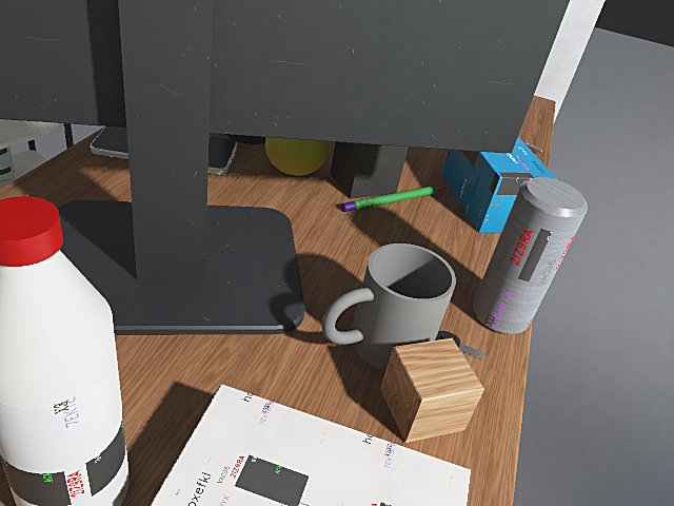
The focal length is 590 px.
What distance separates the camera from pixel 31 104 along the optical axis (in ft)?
1.34

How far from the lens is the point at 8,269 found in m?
0.23

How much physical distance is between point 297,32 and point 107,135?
346mm

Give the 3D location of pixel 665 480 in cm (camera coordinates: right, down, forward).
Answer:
(72.9, 50.5, 131.3)

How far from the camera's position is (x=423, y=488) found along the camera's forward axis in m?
0.35

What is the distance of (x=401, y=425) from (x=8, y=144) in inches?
61.73

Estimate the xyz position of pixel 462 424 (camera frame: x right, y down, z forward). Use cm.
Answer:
(9.1, 12.3, 42.5)

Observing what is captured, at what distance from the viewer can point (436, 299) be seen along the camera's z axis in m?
0.42

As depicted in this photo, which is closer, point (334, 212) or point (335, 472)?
point (335, 472)

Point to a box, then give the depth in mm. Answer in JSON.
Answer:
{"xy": [368, 168], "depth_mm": 637}

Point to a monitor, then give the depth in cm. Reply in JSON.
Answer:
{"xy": [259, 91], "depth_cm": 42.9}

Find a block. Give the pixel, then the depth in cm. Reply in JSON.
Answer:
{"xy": [430, 389], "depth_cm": 39.5}

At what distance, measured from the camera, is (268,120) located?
0.45m

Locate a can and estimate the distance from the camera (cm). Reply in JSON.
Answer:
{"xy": [529, 253], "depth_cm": 46.5}

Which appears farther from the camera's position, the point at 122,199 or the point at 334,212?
the point at 334,212

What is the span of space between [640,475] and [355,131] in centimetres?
122.7

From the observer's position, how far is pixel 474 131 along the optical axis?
0.48m

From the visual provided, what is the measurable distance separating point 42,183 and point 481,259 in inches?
17.63

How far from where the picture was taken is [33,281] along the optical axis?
0.24m

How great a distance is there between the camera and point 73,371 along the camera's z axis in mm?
258

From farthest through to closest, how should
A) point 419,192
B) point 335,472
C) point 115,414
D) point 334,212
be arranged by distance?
1. point 419,192
2. point 334,212
3. point 335,472
4. point 115,414
